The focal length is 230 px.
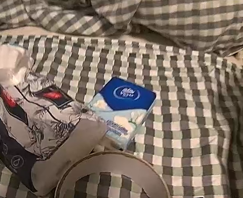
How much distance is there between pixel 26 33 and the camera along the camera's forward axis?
0.340 metres

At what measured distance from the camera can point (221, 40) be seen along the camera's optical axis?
0.298 meters

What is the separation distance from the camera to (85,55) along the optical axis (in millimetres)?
300

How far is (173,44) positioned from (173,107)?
0.414 ft

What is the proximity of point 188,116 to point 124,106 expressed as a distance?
74mm

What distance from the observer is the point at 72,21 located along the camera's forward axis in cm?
32.9

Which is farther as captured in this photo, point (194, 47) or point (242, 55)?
point (242, 55)

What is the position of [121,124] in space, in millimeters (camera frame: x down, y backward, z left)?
(22, -207, 0)

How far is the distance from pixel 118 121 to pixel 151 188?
0.217 ft

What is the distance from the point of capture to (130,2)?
0.890ft

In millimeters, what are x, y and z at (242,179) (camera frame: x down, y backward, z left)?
(75, -203, -125)

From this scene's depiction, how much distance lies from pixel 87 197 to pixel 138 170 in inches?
1.84

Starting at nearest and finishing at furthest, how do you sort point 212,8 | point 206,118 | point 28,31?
point 206,118, point 212,8, point 28,31

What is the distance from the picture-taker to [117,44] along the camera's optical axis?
1.039 feet

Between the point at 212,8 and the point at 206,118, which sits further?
the point at 212,8

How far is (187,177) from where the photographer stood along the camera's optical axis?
19.6 centimetres

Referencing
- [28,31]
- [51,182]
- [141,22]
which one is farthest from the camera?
[28,31]

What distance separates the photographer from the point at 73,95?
248 millimetres

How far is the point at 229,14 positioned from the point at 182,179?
0.710 ft

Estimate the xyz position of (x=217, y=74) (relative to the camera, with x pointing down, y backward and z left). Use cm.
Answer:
(-3.4, -28.4, -12.4)

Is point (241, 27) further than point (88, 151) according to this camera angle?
Yes

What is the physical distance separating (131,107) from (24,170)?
11.4 centimetres

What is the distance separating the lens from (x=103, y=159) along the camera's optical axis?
18.0 cm
